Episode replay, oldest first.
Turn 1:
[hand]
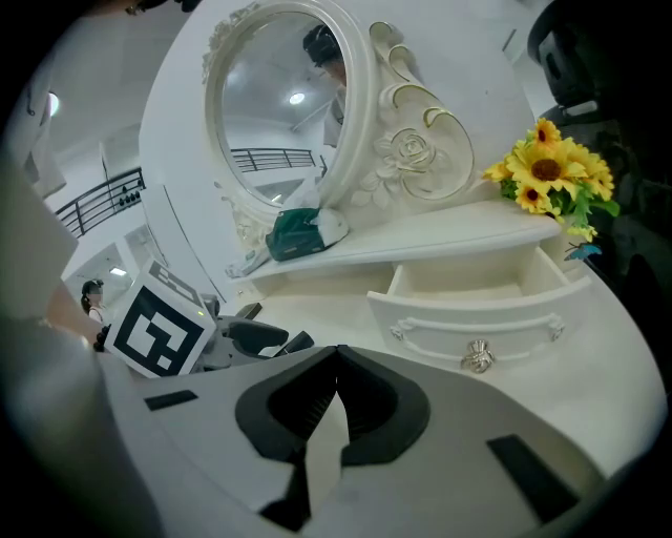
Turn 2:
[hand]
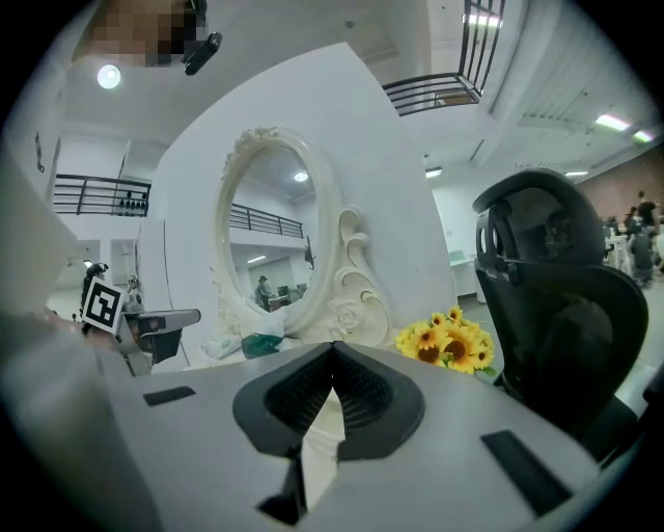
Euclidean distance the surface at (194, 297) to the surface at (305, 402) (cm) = 90
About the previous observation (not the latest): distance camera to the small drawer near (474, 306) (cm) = 8
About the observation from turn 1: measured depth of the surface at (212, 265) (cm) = 105
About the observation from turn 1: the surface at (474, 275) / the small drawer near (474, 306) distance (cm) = 10
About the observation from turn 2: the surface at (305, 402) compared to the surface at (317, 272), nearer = surface at (305, 402)
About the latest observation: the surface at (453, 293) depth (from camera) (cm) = 29
